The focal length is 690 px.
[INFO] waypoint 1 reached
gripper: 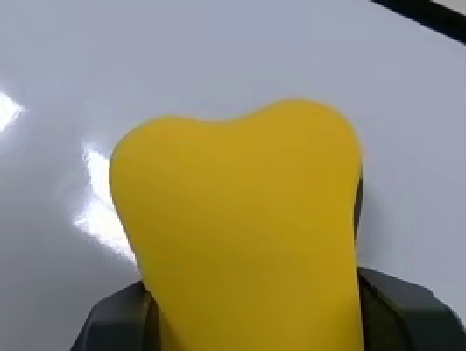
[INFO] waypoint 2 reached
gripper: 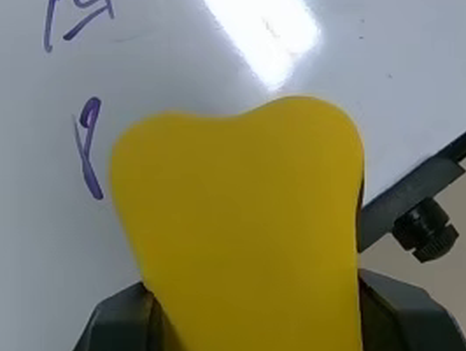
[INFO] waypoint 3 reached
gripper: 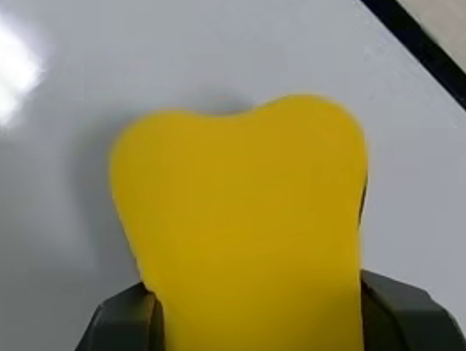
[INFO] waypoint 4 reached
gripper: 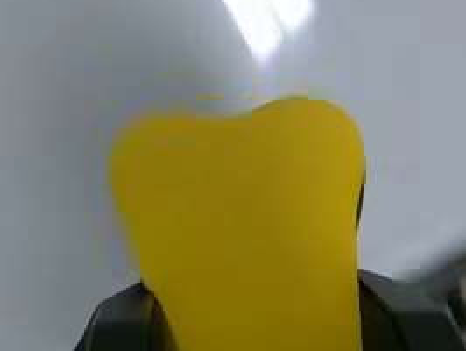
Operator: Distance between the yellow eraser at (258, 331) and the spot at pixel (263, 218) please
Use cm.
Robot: 1.4cm.
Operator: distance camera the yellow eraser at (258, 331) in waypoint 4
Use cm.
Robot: 8.3cm.
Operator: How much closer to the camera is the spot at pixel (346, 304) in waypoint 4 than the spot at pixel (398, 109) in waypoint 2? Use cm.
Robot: 9.3cm.
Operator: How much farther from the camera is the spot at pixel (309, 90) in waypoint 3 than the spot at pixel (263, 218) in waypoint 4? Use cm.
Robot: 3.8cm.
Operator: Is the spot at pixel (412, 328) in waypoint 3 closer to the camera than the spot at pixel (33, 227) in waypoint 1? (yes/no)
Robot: Yes.
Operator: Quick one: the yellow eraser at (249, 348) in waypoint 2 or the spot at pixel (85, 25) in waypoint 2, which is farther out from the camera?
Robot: The spot at pixel (85, 25) in waypoint 2.
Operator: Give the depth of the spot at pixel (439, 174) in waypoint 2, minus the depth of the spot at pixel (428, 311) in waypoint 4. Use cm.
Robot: 9.3cm.
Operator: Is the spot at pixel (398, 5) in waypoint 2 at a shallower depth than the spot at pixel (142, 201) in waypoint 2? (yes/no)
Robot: No.
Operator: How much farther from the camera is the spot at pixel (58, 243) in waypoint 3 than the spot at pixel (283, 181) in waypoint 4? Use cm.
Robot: 2.4cm.
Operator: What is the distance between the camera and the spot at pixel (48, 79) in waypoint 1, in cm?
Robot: 12.9cm.
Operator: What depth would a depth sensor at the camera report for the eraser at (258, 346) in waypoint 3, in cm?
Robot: 8.6cm.
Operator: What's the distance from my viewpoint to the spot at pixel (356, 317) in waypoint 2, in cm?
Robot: 8.8cm.
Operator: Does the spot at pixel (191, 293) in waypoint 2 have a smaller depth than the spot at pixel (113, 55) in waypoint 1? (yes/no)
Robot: Yes.
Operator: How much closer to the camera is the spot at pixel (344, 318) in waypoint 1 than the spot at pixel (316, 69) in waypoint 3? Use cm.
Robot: 3.8cm.
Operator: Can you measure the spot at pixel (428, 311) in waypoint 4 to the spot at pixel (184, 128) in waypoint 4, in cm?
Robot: 3.8cm.
